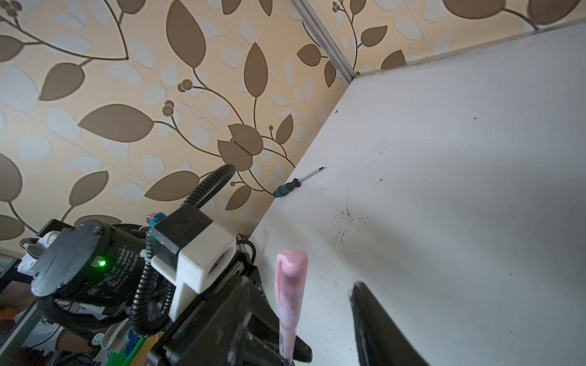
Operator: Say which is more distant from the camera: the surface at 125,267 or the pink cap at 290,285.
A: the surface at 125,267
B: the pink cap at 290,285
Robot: A
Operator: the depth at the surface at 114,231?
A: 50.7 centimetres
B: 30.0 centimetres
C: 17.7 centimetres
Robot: C
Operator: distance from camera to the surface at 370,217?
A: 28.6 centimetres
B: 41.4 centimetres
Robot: B
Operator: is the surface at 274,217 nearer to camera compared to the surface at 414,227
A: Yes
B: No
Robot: B
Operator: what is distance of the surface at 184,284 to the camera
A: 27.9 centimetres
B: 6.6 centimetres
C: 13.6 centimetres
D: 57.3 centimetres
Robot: C
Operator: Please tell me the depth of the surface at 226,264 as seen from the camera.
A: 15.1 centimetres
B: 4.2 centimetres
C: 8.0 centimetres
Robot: A
